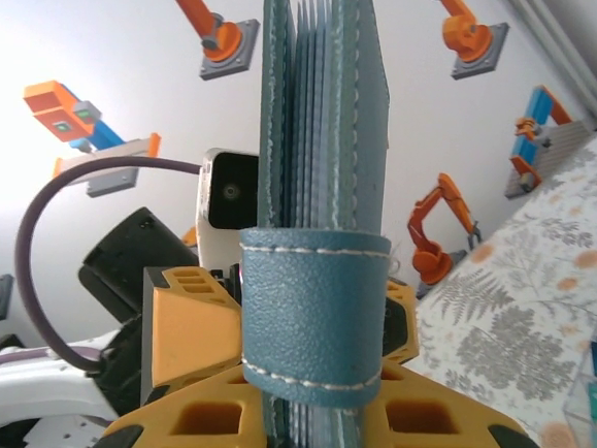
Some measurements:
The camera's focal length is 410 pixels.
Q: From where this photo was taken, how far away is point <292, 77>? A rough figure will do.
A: 7 cm
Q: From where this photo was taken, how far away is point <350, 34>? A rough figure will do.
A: 6 cm
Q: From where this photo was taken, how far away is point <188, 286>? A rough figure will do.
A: 16 cm
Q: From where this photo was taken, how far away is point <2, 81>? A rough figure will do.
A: 63 cm
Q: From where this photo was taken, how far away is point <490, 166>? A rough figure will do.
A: 72 cm
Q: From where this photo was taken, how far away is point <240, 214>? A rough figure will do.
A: 22 cm
